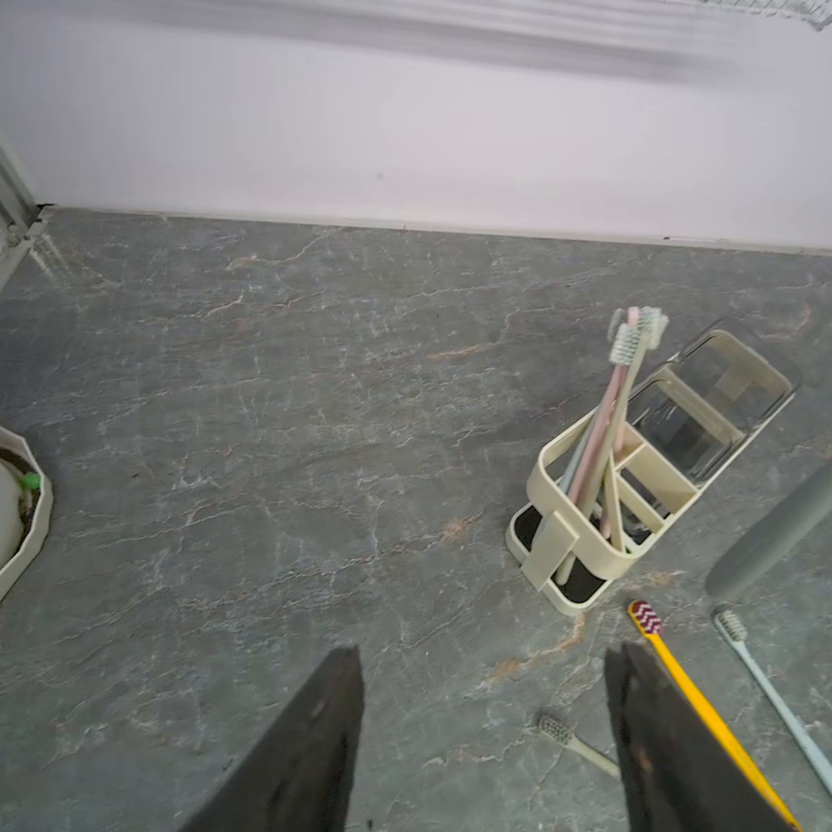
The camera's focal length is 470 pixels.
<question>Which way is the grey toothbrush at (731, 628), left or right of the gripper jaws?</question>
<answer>Right</answer>
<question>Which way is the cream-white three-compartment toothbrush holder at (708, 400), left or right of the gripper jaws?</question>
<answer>Right</answer>
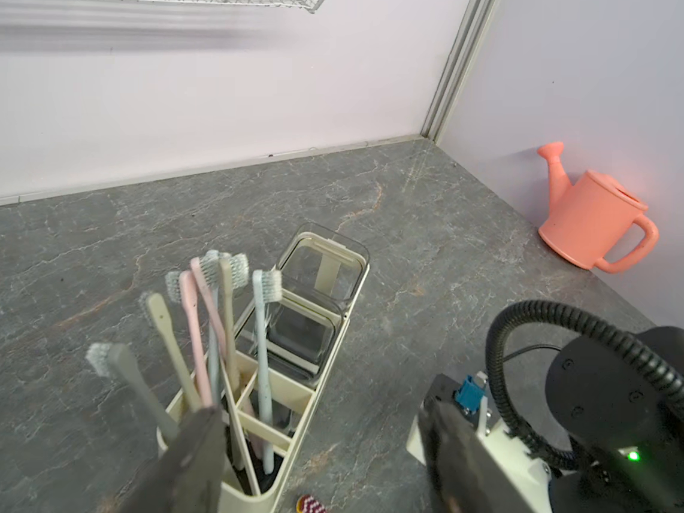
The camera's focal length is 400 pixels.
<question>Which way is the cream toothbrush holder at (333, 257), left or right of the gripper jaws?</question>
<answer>Right</answer>
